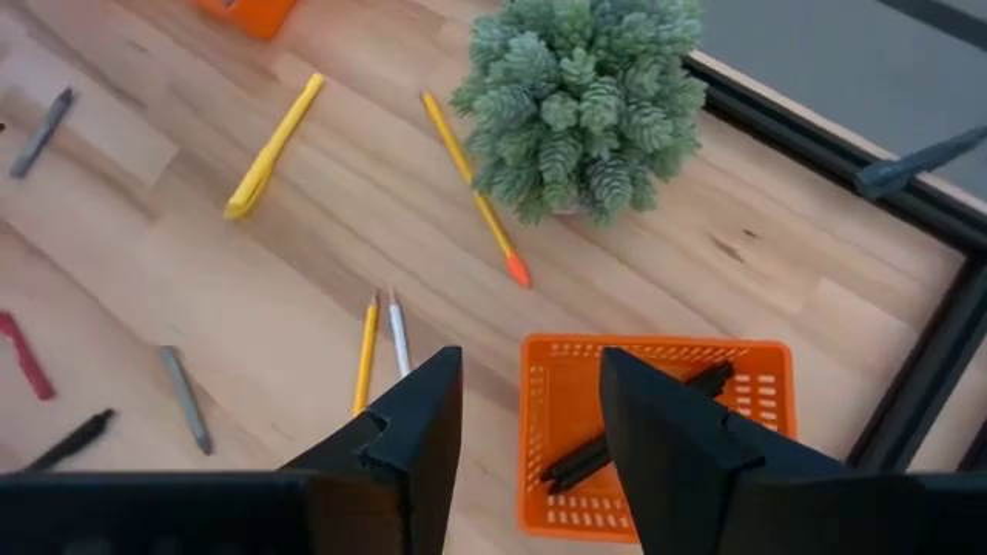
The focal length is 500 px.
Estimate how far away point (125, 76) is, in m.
0.43
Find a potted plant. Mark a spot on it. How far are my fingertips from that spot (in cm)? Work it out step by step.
Where the fingertips would meet: at (538, 366), depth ≈ 10.9 cm
Potted plant: at (580, 94), depth ≈ 25.4 cm
Ahead = object depth − fingertip depth = 25.4 − 10.9 = 14.5 cm
Right of the fingertips ≈ 3.6 cm
Down from the fingertips ≈ -11.3 cm
Straight-line distance = √(ahead² + right² + down²) = √(14.5² + 3.6² + (-11.3)²) = 18.7 cm
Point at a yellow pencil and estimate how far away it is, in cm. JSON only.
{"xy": [515, 264], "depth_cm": 35.8}
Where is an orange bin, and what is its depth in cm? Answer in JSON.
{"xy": [583, 514], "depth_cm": 30.2}
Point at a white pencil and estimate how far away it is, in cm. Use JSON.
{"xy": [395, 306], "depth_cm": 36.5}
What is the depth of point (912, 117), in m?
1.16
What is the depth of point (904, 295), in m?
0.33
